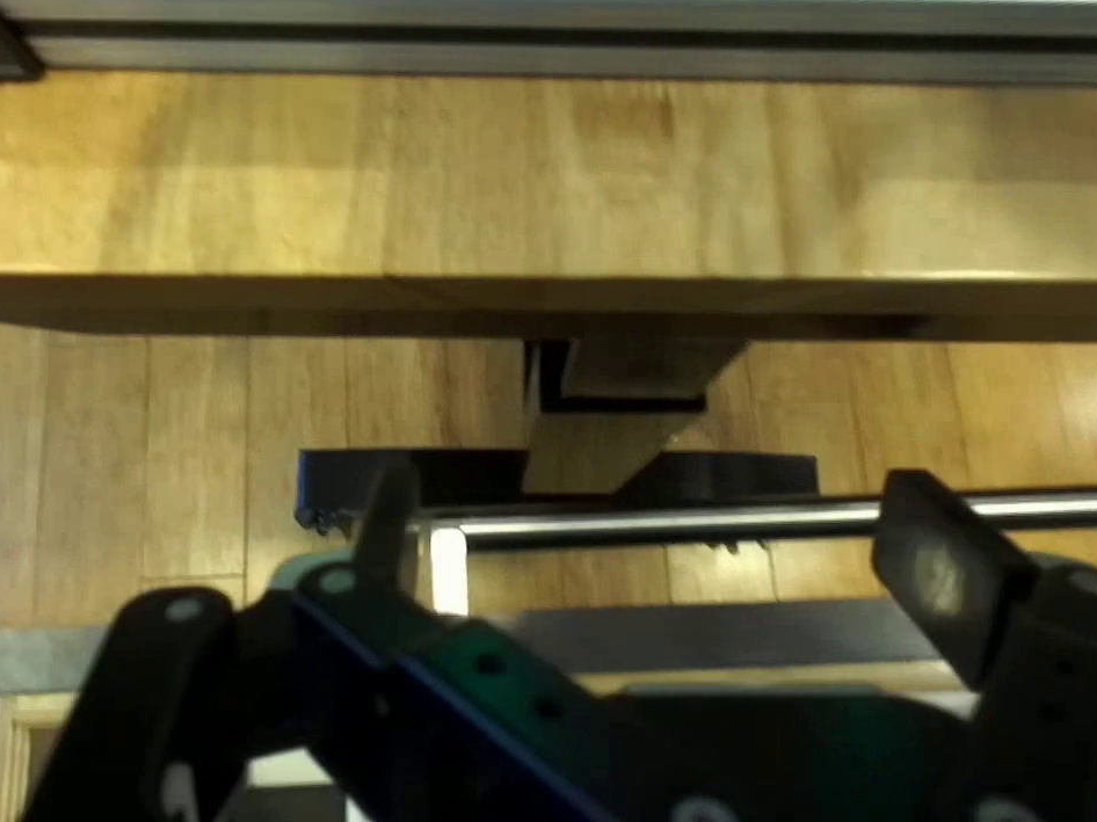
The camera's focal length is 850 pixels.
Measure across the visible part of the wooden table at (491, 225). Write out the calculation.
Physical size ≈ 9.4 cm
Opposite edges: (484, 335), (501, 81)
Apparent size = √((501 − 484)² + (335 − 81)²) = 255 px
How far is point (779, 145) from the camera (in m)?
0.262
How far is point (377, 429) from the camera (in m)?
1.173
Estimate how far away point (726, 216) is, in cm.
25.8
